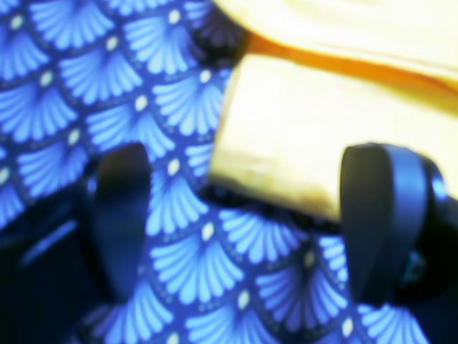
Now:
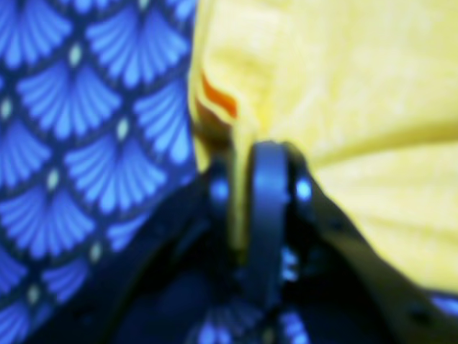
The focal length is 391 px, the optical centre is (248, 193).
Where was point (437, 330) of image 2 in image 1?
on the gripper
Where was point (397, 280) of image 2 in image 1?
on the gripper
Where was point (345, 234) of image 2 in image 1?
on the gripper
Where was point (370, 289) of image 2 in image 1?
on the gripper
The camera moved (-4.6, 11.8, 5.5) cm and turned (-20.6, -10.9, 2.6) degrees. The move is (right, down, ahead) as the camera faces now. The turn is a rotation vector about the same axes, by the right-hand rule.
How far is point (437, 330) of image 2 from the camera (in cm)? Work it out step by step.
In image 1: it moves with the camera, so can't triangulate
Depth by eye ≈ 6.0 cm
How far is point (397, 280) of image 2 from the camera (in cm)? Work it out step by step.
In image 1: it moves with the camera, so can't triangulate
Depth by eye ≈ 7.1 cm
